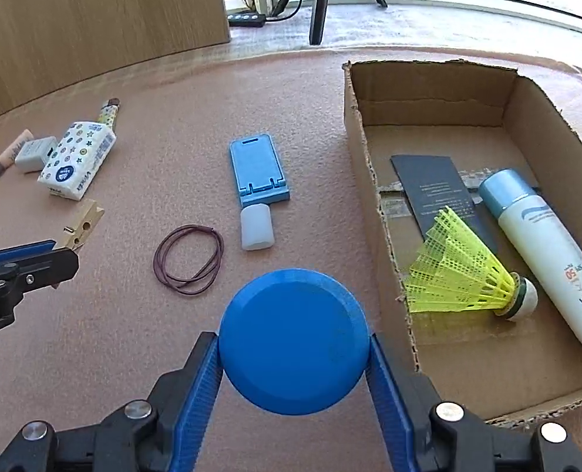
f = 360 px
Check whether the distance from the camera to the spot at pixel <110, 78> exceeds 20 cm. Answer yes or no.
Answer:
yes
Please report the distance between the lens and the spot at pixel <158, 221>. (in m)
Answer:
I'd estimate 0.269 m.
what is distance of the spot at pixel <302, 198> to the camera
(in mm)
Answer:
268 mm, roughly.
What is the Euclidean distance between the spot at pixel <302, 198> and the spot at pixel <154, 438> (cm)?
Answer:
My estimate is 21.6 cm.
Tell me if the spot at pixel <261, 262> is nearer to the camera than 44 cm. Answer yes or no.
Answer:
yes
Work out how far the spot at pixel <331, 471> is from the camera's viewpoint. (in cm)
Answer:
I'd estimate 16.2 cm.
